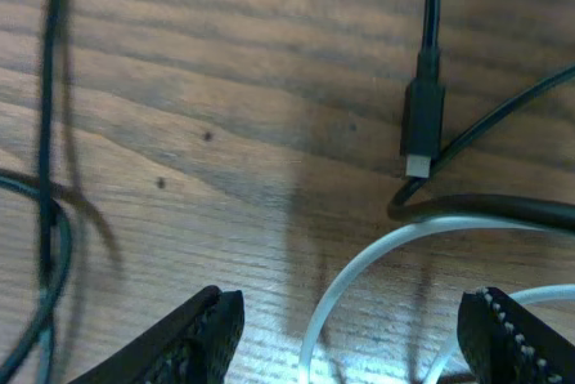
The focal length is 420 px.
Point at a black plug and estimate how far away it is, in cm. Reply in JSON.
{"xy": [421, 128], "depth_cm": 11.9}
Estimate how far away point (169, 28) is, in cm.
13.7
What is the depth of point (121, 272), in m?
0.14
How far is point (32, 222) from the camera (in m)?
0.14
